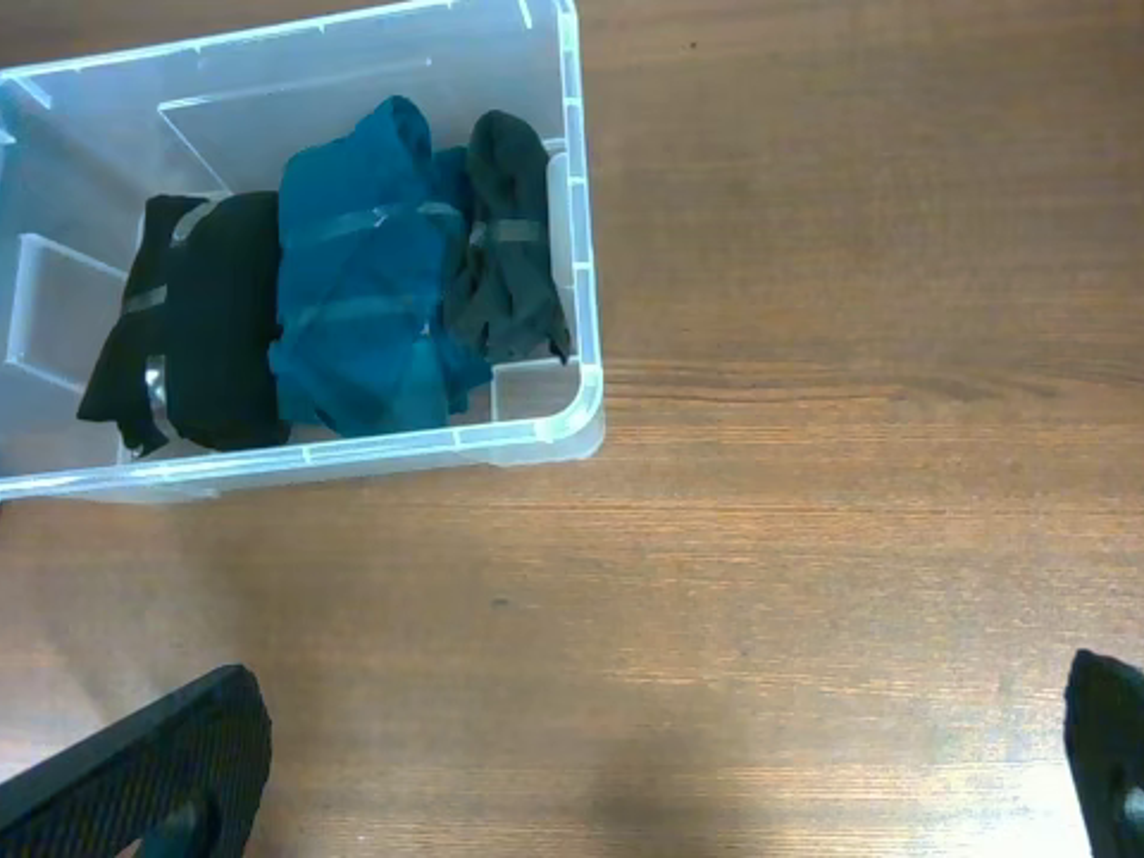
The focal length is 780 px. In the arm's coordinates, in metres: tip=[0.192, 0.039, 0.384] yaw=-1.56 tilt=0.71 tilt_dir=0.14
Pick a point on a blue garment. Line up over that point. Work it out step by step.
Blue garment: at (380, 377)
Where the gripper would land: (710, 654)
Gap right in the picture ~ -0.200 m
Gap up in the picture ~ 0.166 m
Picture right, in the arm's axes = (cos(yaw), sin(yaw)) = (cos(-1.56), sin(-1.56)) = (0.011, -1.000)
Picture up, in the arm's axes = (-sin(yaw), cos(yaw)) = (1.000, 0.011)
Move = gap right * picture right + gap up * picture up = -0.200 * (0.011, -1.000) + 0.166 * (1.000, 0.011) = (0.164, 0.202) m
Goal = tip + move = (0.192, 0.039) + (0.164, 0.202) = (0.356, 0.241) m
Distance to move = sqrt(0.164**2 + 0.202**2) = 0.260 m
Lined up to begin with (within 0.02 m)? 0.260 >= 0.02, so no
